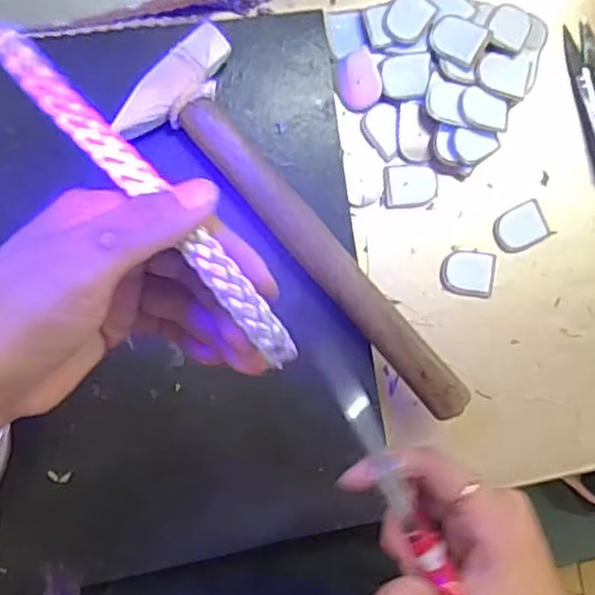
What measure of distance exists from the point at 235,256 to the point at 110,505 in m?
0.19

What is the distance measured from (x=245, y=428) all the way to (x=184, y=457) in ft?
0.13

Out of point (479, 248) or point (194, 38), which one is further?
point (479, 248)

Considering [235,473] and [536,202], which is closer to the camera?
[235,473]

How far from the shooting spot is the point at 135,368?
0.37 m

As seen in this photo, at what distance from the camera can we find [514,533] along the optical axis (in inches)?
10.96

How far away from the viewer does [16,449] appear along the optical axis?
0.34m

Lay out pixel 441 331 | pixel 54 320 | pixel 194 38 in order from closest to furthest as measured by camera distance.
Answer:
pixel 54 320
pixel 194 38
pixel 441 331

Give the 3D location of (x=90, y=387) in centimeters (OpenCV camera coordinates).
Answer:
(-11.6, 5.1, 35.9)

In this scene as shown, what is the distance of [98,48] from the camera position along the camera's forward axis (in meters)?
0.38

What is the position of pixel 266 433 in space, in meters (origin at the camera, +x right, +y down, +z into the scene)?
(-0.019, 0.080, 0.378)

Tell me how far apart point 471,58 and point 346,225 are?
5.07 inches

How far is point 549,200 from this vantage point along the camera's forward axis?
0.44 metres

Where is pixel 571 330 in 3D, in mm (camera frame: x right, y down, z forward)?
(171, 23, 436)

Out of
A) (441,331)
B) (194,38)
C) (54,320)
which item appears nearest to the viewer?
(54,320)

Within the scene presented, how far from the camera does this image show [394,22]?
42.3 centimetres

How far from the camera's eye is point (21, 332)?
0.20 metres

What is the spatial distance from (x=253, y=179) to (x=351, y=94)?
0.10 meters

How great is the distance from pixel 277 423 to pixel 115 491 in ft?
0.33

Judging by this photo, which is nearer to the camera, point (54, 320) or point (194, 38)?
point (54, 320)

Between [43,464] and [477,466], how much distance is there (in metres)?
0.26

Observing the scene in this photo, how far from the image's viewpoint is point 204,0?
404 mm

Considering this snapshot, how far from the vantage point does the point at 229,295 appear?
0.802 feet
